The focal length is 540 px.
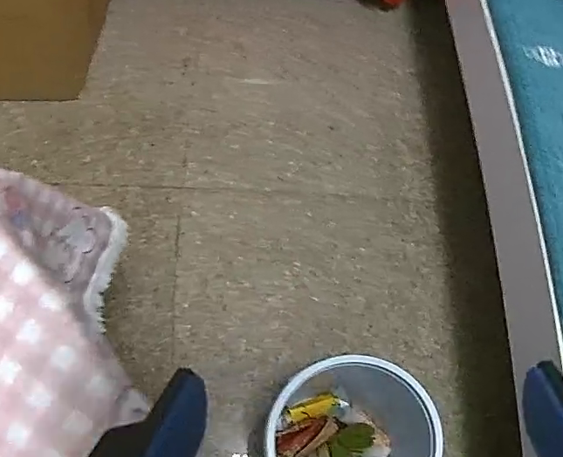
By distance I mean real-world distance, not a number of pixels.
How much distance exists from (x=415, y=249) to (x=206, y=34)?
72.8 centimetres

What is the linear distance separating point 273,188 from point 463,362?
525mm

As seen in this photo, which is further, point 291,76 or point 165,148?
point 291,76

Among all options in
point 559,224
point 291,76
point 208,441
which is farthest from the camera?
point 291,76

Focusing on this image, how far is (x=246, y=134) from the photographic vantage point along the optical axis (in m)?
1.165

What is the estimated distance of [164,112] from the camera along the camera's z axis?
1.163m

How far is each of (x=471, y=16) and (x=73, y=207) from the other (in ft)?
2.664

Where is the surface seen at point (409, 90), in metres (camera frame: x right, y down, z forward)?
(0.312, -0.345, 1.277)

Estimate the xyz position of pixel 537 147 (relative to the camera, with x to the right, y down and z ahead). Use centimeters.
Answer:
(37.7, -12.3, 73.0)

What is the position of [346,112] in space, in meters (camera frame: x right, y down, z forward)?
(0.148, -0.269, 1.223)

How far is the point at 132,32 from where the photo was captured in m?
1.245

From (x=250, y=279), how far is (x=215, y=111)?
399 millimetres

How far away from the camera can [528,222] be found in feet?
2.353

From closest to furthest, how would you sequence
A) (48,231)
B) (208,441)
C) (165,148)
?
1. (48,231)
2. (208,441)
3. (165,148)

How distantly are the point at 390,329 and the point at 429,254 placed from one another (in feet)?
0.624

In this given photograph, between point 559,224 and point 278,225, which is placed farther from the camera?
point 278,225

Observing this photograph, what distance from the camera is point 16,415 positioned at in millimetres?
244

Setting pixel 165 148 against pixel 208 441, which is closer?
pixel 208 441

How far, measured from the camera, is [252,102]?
3.943ft

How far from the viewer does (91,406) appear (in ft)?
0.825

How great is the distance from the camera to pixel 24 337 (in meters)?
0.262

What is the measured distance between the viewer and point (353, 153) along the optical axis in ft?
3.868

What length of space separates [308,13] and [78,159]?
0.697 meters
